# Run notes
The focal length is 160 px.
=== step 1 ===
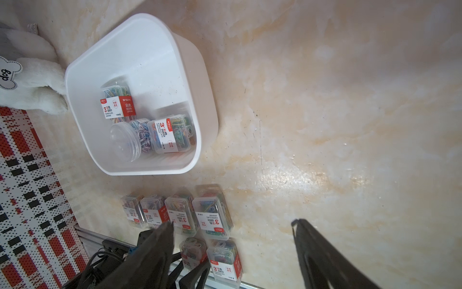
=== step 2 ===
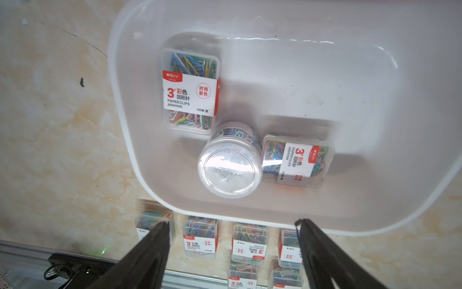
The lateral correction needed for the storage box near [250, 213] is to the right.
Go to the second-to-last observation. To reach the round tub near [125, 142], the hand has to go left.
